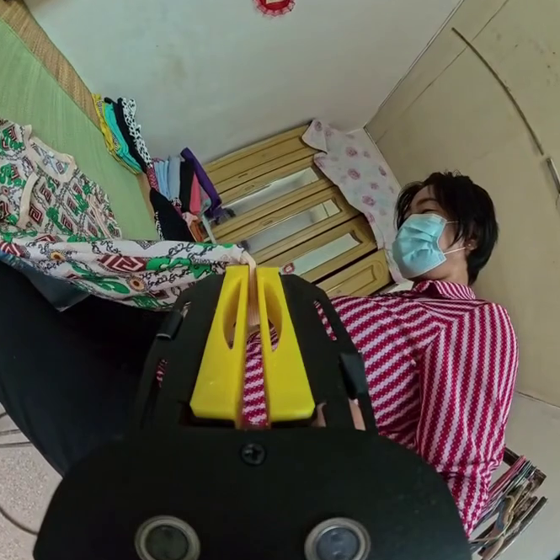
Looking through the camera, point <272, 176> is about 2277 mm away.
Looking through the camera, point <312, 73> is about 1622 mm away.
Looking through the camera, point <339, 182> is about 2284 mm away.
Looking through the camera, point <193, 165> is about 1774 mm away.
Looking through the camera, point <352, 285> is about 2299 mm away.
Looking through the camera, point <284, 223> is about 2360 mm away.
